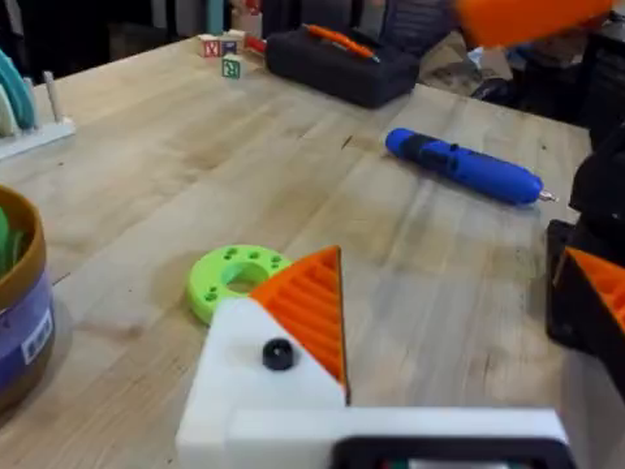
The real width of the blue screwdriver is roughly 1.8 inches.
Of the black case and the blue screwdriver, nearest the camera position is the blue screwdriver.
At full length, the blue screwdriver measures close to 9.1 inches.
